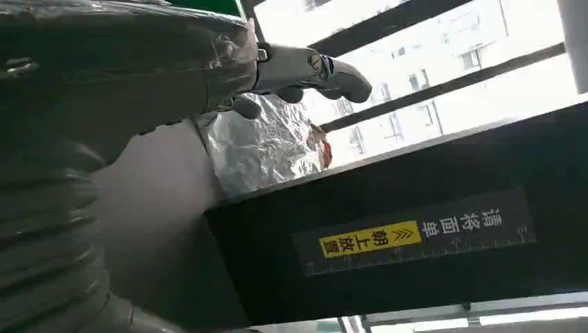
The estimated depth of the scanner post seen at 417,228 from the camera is 0.266 meters.
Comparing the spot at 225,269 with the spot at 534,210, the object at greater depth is the spot at 225,269.
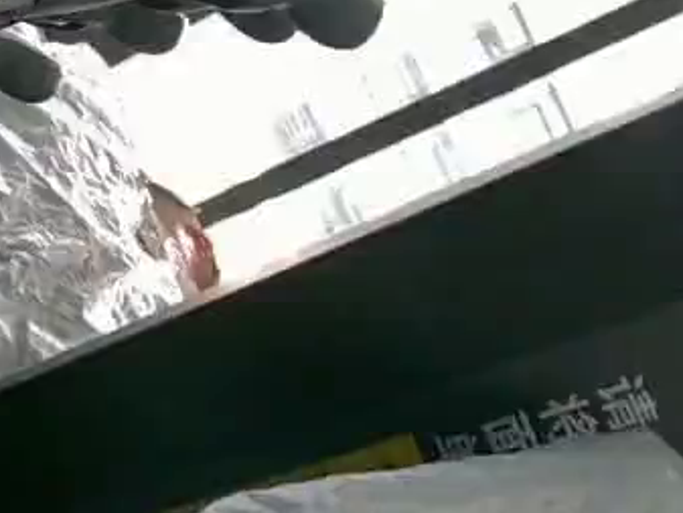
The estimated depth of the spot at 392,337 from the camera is 0.268 meters.
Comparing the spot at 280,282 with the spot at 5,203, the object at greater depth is the spot at 5,203.
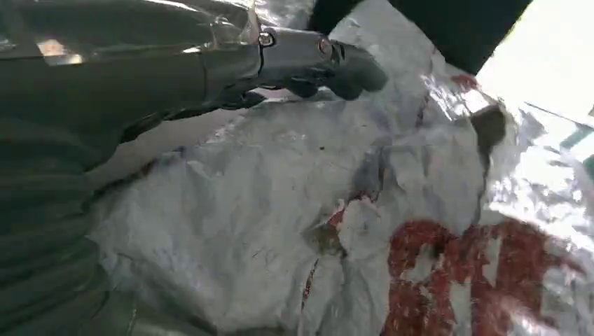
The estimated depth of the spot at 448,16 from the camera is 0.236 meters.
